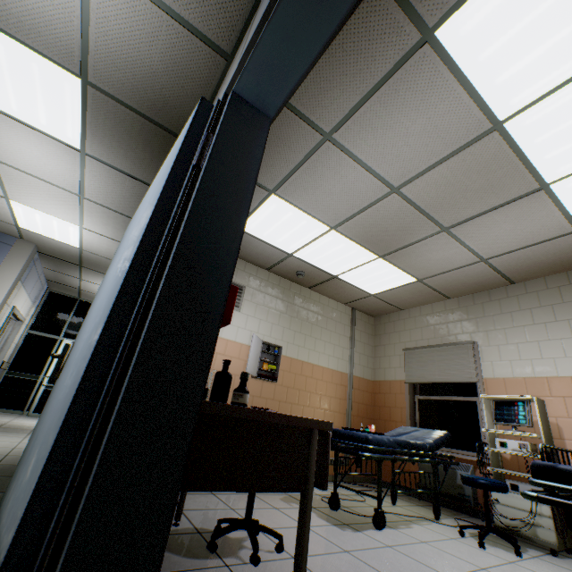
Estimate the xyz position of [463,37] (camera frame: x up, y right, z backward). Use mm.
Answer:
(1659, 1187, -1913)

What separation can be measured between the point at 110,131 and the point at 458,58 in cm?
322

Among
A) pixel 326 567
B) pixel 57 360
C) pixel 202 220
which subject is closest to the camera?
pixel 202 220

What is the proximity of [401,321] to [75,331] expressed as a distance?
9.02 meters

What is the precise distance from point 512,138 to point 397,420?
480 cm

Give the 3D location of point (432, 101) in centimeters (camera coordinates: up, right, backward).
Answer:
(148, 117, -229)

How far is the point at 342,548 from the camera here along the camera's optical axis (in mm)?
2225

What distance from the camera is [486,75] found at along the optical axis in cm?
208

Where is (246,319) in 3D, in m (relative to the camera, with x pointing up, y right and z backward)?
(-0.57, -0.67, -4.83)

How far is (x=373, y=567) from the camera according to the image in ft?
6.49

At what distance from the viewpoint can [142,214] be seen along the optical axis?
4.44 feet

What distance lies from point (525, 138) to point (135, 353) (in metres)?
3.31

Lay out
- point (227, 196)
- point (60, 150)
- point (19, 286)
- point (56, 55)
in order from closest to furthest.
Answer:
1. point (227, 196)
2. point (56, 55)
3. point (60, 150)
4. point (19, 286)

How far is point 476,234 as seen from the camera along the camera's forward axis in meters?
3.64

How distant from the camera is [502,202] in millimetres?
3115

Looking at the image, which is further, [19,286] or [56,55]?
[19,286]

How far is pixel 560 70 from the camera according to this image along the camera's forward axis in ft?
6.54

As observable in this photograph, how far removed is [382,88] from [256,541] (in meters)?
3.37

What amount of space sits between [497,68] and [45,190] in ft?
17.6

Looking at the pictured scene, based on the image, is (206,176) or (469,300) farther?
(469,300)

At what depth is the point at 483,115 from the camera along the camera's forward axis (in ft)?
7.67

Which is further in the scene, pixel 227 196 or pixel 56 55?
pixel 56 55

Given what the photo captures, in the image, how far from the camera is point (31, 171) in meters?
3.76
